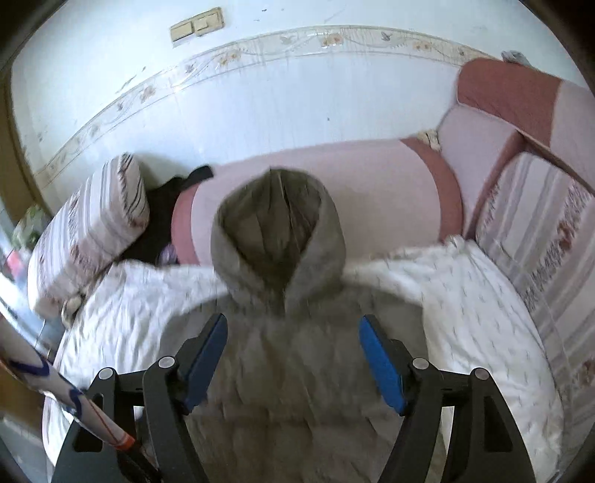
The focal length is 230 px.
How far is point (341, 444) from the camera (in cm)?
24.2
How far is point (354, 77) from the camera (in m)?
0.502
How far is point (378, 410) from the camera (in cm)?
26.7
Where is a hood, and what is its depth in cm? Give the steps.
Position in the image: (277, 243)
Edges: (219, 276), (336, 211)
Apparent size = √((336 - 219)² + (276 - 211)²) = 134 px
Real size ≈ 27.4 cm
Distance from the camera = focal length × real size / apparent size = 230 × 27.4 / 134 = 47.0 cm
